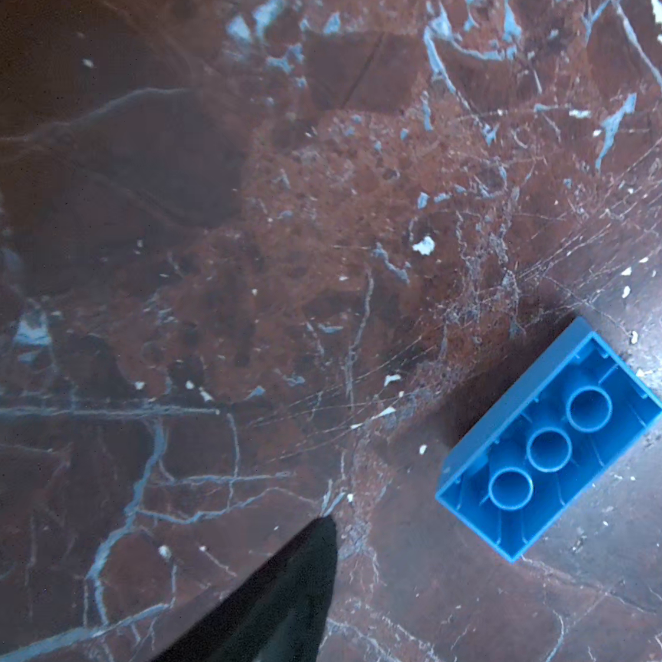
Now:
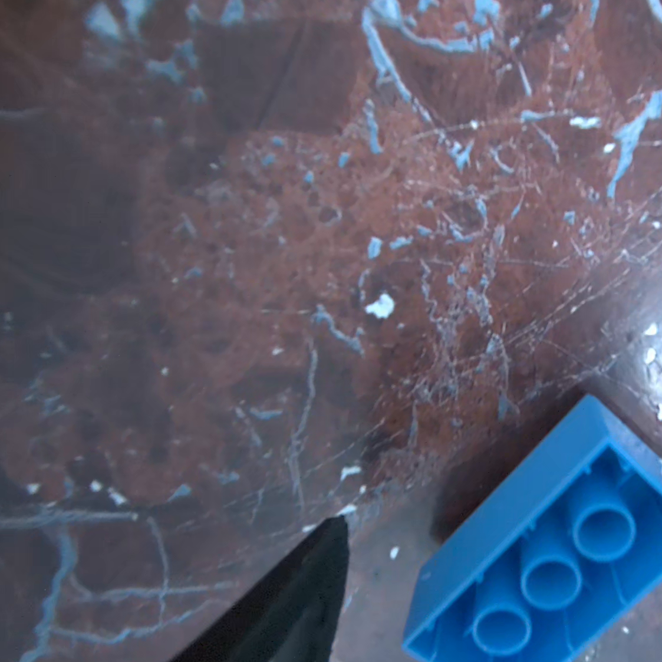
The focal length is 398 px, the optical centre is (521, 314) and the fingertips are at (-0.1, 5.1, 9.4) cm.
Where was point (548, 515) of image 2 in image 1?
[548, 393]
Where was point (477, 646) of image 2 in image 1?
[491, 502]
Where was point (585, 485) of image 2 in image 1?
[575, 374]
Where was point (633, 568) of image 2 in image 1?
[609, 440]
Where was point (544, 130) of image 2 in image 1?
[551, 118]
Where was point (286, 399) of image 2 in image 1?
[347, 317]
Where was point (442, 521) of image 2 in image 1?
[462, 422]
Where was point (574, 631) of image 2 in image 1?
[564, 489]
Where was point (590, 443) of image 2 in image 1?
[579, 338]
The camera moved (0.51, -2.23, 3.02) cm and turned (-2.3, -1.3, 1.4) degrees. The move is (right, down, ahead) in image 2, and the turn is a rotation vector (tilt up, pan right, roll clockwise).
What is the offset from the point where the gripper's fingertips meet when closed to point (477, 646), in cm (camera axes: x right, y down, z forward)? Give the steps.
Match in image 1: (491, 502)
Lens distortion: small
With the camera's turn undone = (491, 502) rotated by (2.3, 1.3, -1.4) degrees = (505, 483)
Parallax in y = 483 - 646 = -163 px
Pixels from centre = 483 - 314 = 169 px
Depth = (focal length × move down - pixels from centre × move ahead) / parallax = (398 × (-2.23) - 169 × 3.02) / (-163) = (-887.54 - 510.38) / (-163) = -1397.92 / (-163) = 8.6 cm
Right of the camera ≈ -1.0 cm
Down from the camera ≈ 6.7 cm
From the fingertips = (right, down, depth) - fingertips = (-1.0, 6.7, 8.6) - (-0.1, 5.1, 9.4) = (-0.9, 1.6, -0.8) cm
Is that point where the fingertips would close? maybe
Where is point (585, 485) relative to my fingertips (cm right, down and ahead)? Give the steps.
Match in image 1: (575, 374)
Lens distortion: small
With the camera's turn undone = (575, 374) rotated by (2.3, 1.3, -1.4) degrees = (585, 356)
Parallax in y = 356 - 485 = -129 px
Pixels from centre = 356 - 314 = 42 px
Depth = (focal length × move down - pixels from centre × move ahead) / parallax = (398 × (-2.23) - 42 × 3.02) / (-129) = (-887.54 - 126.84) / (-129) = -1014.38 / (-129) = 7.9 cm
Right of the camera ≈ 1.3 cm
Down from the camera ≈ 3.2 cm
From the fingertips = (right, down, depth) - fingertips = (1.3, 3.2, 7.9) - (-0.1, 5.1, 9.4) = (1.4, -1.9, -1.5) cm
Is that point where the fingertips would close? no
